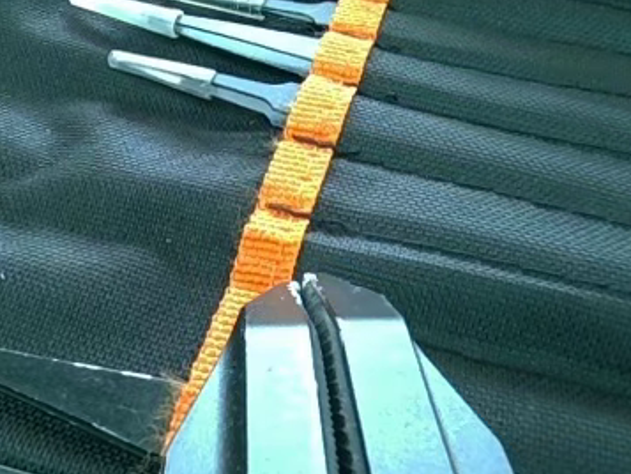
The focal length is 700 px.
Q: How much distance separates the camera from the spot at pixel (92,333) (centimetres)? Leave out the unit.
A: 11.2
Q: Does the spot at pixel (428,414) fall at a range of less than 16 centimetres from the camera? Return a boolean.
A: true
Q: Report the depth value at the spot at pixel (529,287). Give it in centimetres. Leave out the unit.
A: 11.5
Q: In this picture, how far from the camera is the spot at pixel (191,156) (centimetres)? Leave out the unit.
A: 13.2
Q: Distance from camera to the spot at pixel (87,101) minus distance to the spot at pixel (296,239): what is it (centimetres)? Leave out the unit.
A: 2.1
